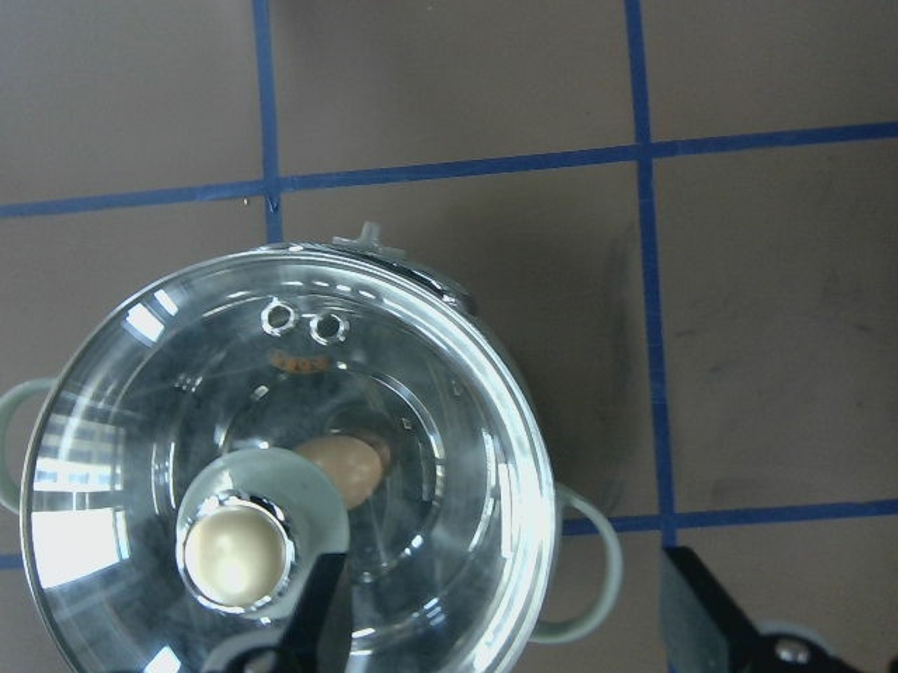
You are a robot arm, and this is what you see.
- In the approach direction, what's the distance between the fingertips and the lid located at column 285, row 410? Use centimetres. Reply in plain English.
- Still 21.7 cm.
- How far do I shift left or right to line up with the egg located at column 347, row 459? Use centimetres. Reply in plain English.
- That's 6.9 cm to the left.
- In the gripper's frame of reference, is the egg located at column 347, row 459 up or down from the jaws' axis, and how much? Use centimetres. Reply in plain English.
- Move 2.4 cm down.
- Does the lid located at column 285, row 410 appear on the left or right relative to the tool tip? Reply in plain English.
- Hmm, left.
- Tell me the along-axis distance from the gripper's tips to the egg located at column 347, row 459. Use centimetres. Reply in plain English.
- 18.5 cm in the pointing direction.
